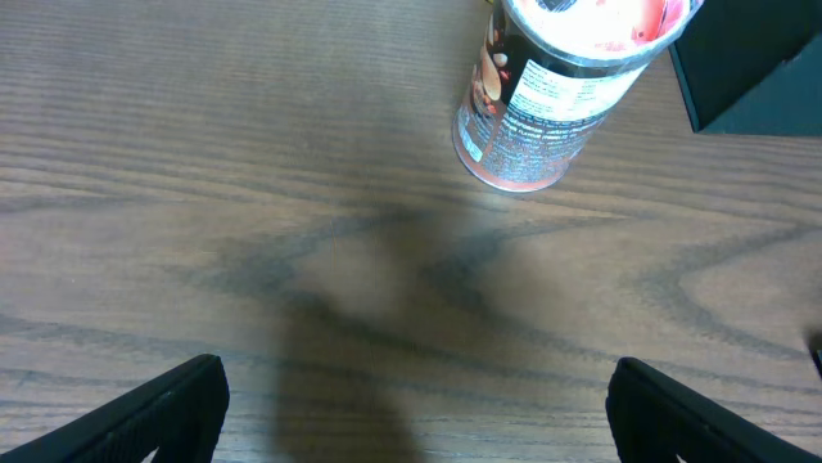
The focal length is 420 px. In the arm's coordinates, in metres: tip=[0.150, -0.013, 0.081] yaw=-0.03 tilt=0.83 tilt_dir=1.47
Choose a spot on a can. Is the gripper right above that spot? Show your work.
Can: at (569, 50)
Spot straight below the gripper: (393, 386)
Offset right in the image ≈ 0.051 m
Offset up in the image ≈ 0.100 m
Image right, in the arm's axes = (cos(yaw), sin(yaw)) = (cos(-0.03), sin(-0.03)) = (1.000, -0.030)
Image up, in the arm's axes = (-sin(yaw), cos(yaw)) = (0.030, 1.000)
Move = offset right × image right + offset up × image up = 0.051 × (1.000, -0.030) + 0.100 × (0.030, 1.000) = (0.054, 0.098) m
New position = tip + move = (0.150, -0.013) + (0.054, 0.098) = (0.204, 0.085) m
Length of the move = √(0.054² + 0.098²) = 0.112 m
Lined up (within 0.02 m)? 0.112 ≥ 0.02, so no
